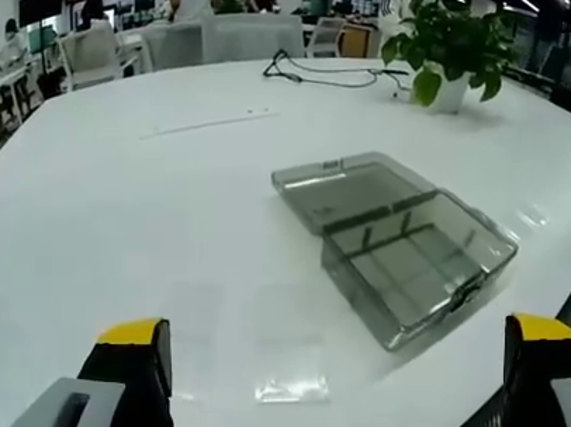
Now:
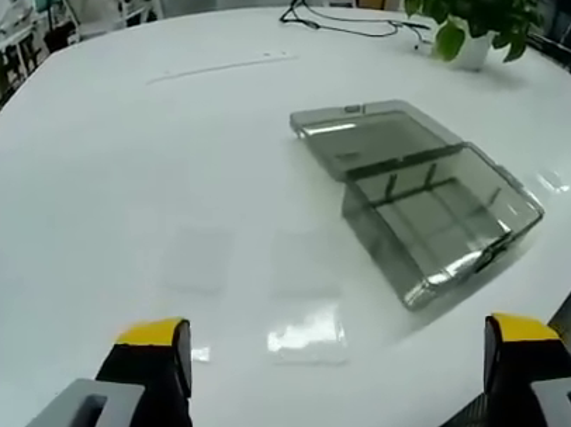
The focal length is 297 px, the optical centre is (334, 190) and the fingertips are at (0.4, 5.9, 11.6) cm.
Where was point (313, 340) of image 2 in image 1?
[296, 385]
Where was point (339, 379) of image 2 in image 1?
[322, 418]
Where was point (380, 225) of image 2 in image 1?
[355, 275]
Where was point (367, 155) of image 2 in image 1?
[344, 208]
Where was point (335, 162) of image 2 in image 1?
[313, 217]
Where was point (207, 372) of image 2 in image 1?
[194, 413]
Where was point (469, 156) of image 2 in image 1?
[442, 202]
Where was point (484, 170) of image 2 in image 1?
[458, 214]
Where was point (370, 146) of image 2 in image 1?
[347, 200]
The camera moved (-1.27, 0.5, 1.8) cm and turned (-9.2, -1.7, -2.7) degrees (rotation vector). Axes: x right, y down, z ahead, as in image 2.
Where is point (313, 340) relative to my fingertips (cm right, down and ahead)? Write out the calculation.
Same point in image 1: (296, 385)
Lens distortion: too large to triangulate
Estimated depth ≈ 17.8 cm
Right of the camera ≈ -1.4 cm
Down from the camera ≈ 9.9 cm
From the fingertips = (right, down, depth) - fingertips = (-1.4, 9.9, 17.8) - (0.4, 5.9, 11.6) = (-1.8, 4.0, 6.2) cm
Between the fingers? no
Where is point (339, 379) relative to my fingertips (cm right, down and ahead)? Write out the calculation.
Same point in image 1: (322, 418)
Lens distortion: too large to triangulate
Estimated depth ≈ 16.0 cm
Right of the camera ≈ 0.3 cm
Down from the camera ≈ 12.0 cm
From the fingertips = (right, down, depth) - fingertips = (0.3, 12.0, 16.0) - (0.4, 5.9, 11.6) = (-0.1, 6.1, 4.4) cm
Between the fingers? no
